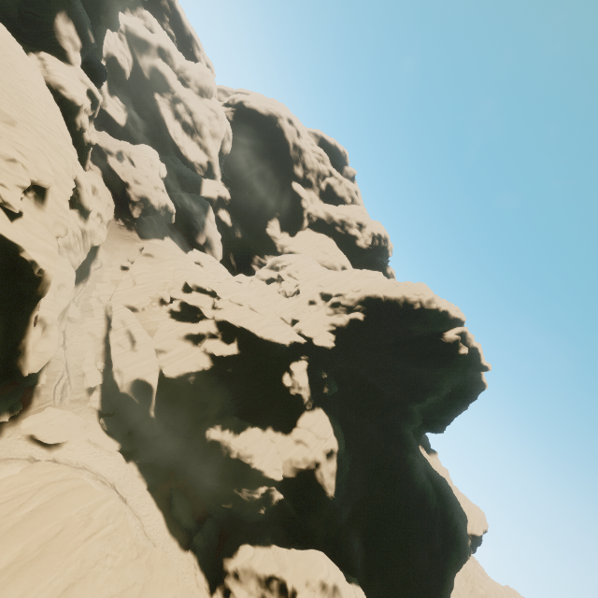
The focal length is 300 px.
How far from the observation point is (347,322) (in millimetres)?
43312

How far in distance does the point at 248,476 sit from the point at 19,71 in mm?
42081

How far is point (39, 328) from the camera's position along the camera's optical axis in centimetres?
2411

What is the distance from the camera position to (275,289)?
2330 inches

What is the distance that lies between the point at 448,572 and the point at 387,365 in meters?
29.5

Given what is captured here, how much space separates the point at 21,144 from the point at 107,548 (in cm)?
2527

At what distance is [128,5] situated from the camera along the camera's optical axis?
76.4m

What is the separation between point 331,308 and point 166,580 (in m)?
35.4

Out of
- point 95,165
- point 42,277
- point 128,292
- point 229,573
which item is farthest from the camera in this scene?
point 95,165

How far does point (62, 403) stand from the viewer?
27625 mm

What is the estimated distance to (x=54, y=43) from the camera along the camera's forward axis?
1323 inches

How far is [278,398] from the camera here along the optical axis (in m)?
38.7

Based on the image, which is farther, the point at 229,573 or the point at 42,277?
the point at 229,573

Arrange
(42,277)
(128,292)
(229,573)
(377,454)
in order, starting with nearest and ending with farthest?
(42,277)
(229,573)
(128,292)
(377,454)

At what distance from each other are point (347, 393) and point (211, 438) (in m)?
21.7

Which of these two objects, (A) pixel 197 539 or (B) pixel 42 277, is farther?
(A) pixel 197 539

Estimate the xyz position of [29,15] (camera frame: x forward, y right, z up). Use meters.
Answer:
(31.86, -28.72, 30.22)

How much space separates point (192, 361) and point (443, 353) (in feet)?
108

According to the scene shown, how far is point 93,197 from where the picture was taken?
123 ft

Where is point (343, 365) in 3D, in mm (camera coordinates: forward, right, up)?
(44875, 6661, -10027)

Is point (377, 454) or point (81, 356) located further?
point (377, 454)

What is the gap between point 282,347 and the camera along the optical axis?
37.8 m

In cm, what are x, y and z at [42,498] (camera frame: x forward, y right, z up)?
(1722, -1477, -1149)
